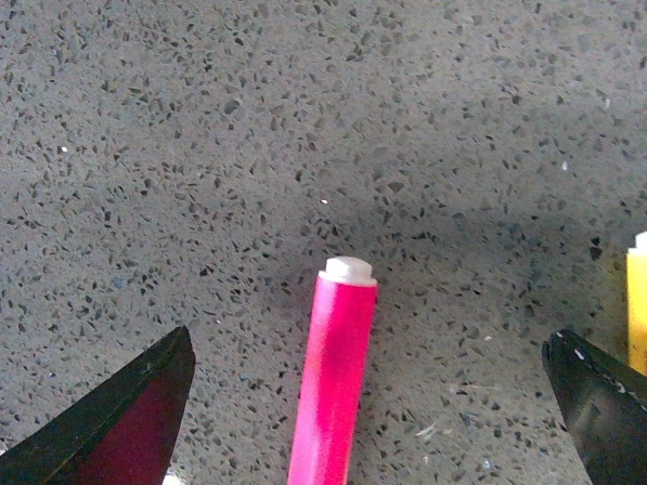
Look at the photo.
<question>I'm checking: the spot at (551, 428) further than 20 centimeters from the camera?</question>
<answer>No</answer>
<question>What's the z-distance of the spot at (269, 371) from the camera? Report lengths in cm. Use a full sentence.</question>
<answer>Measured from the camera, the spot at (269, 371) is 12.3 centimeters away.</answer>
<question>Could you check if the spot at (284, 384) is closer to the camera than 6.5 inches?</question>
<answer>Yes</answer>
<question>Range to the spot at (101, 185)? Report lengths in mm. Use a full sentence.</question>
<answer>Measured from the camera, the spot at (101, 185) is 130 millimeters away.</answer>
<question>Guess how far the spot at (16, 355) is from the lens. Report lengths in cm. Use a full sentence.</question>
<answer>The spot at (16, 355) is at a depth of 13.6 centimeters.</answer>
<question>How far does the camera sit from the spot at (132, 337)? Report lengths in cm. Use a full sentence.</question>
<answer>Looking through the camera, the spot at (132, 337) is about 12.9 centimeters away.</answer>
